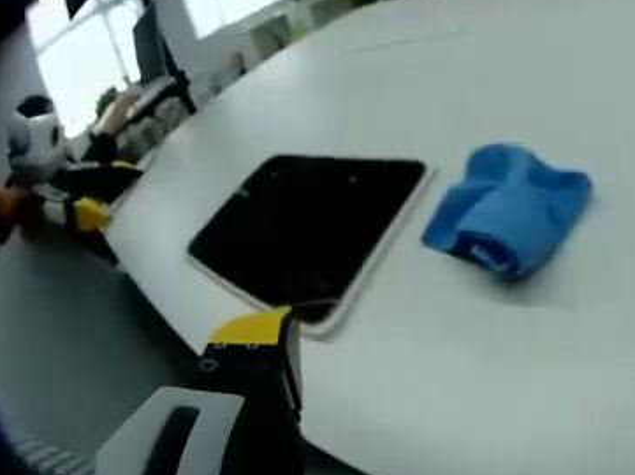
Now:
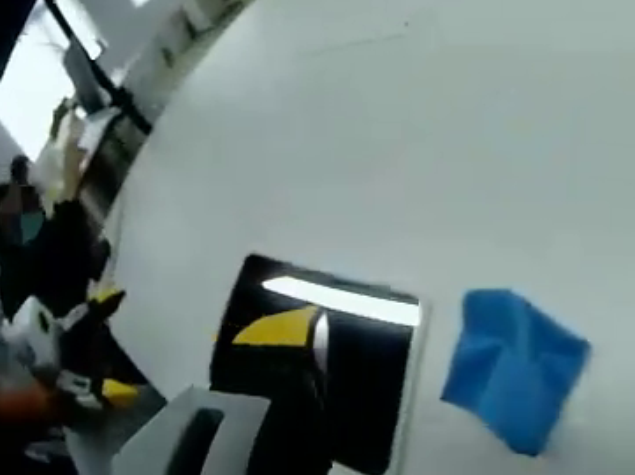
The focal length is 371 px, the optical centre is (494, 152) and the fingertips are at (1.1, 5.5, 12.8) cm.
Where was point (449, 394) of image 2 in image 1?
[430, 234]
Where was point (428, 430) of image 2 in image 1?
[398, 274]
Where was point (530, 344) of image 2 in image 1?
[527, 178]
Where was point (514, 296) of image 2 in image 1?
[516, 147]
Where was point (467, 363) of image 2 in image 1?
[455, 202]
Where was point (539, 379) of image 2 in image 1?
[533, 200]
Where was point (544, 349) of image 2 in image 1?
[543, 185]
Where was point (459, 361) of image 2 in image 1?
[448, 202]
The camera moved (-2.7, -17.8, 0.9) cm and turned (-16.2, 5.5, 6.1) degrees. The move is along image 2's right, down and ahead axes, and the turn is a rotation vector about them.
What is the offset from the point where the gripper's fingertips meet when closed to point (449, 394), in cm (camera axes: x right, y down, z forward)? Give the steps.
Match in image 1: (430, 234)
Lens distortion: too large to triangulate
Depth by eye: about 21.8 cm
Right of the camera: about -3.2 cm
Down from the camera: about 17.0 cm
Offset = (right, down, depth) - fingertips = (-3.2, 17.0, 21.8) - (1.1, 5.5, 12.8) = (-4.3, 11.5, 9.0) cm
Is that point where the fingertips would close? no
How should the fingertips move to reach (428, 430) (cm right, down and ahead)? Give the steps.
Match in image 1: (398, 274)
Lens distortion: too large to triangulate
Depth by eye: about 20.8 cm
Right of the camera: about -4.8 cm
Down from the camera: about 19.9 cm
Offset = (right, down, depth) - fingertips = (-4.8, 19.9, 20.8) - (1.1, 5.5, 12.8) = (-5.9, 14.4, 8.0) cm
Is that point where the fingertips would close? no
